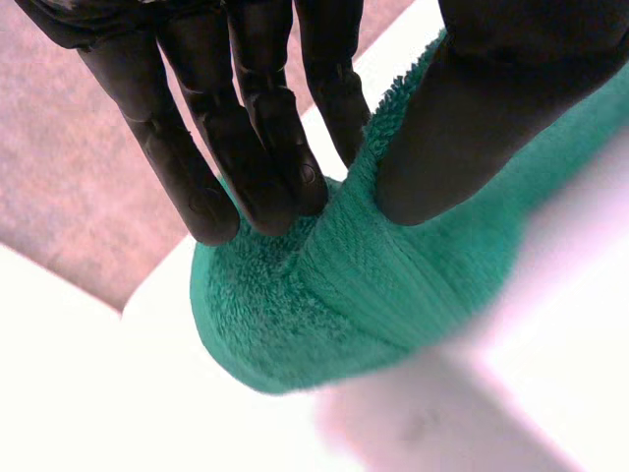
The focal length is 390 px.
(1) Is the gap between the camera and the spot at pixel [55, 330] smaller than 8.9 inches? (Y/N)
Solution: N
(2) Is the gap between the camera and the spot at pixel [61, 59] smaller than 10 inches? (Y/N)
Solution: N
(3) Is the gap between the camera and the spot at pixel [88, 352] smaller than 10 inches? (Y/N)
Solution: N
(4) Is the gap between the camera and the spot at pixel [50, 383] smaller than 27 inches? (Y/N)
Solution: Y
